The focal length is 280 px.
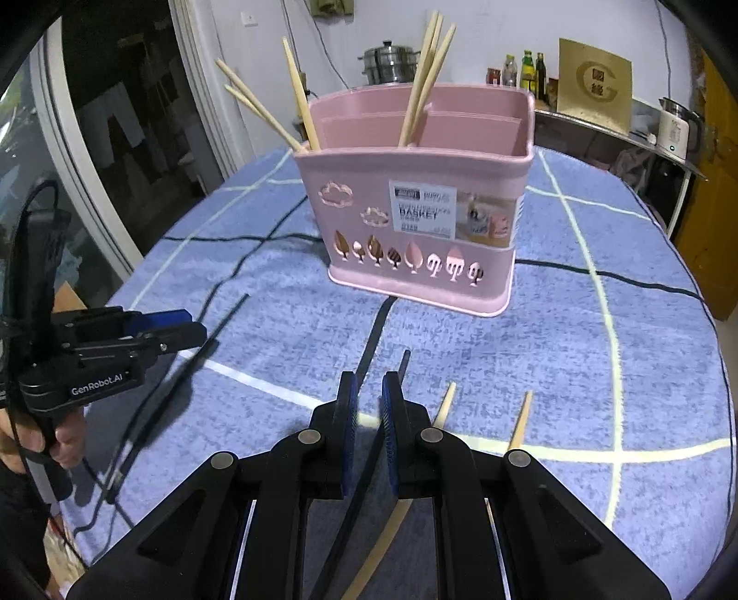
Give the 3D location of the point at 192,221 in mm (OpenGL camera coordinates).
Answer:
(-299, 150, -401)

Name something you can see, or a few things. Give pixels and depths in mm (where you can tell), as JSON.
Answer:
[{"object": "black chopstick", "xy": [402, 365]}, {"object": "kettle", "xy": [676, 129]}, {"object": "glass door", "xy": [116, 153]}, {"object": "pink utensil basket", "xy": [425, 203], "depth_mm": 147}]

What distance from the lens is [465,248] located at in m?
0.158

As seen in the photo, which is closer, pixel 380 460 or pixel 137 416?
pixel 380 460

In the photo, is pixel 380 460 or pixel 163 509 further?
pixel 380 460

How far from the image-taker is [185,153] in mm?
2302

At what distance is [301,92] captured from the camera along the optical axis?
0.498 ft

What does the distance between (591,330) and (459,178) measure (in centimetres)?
14.1

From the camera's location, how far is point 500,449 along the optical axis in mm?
124

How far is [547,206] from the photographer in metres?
0.263

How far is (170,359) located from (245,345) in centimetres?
8.2

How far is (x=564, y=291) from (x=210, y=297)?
1.024 ft

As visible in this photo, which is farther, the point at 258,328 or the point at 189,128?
the point at 189,128

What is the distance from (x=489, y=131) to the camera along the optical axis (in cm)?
13.4

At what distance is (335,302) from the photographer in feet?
0.699

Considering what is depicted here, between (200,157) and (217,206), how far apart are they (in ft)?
5.178

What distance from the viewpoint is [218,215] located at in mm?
383

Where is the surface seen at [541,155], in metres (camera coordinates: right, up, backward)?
(0.289, 0.256, -0.355)
